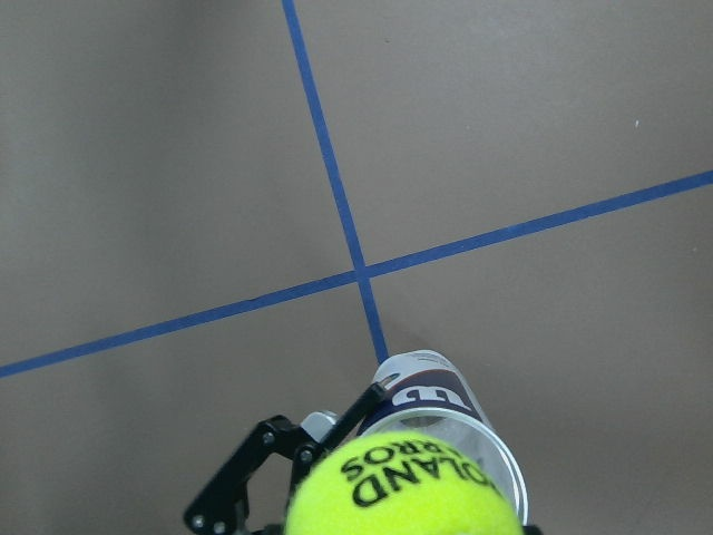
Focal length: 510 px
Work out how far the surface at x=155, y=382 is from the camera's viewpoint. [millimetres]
around 446 millimetres
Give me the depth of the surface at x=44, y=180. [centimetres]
around 47.4 centimetres
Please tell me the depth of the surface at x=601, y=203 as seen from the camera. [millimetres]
around 401 millimetres
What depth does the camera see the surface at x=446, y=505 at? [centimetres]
around 12.6 centimetres
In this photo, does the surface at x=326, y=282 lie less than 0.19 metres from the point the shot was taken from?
no
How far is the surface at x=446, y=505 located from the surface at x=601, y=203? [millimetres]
around 340 millimetres
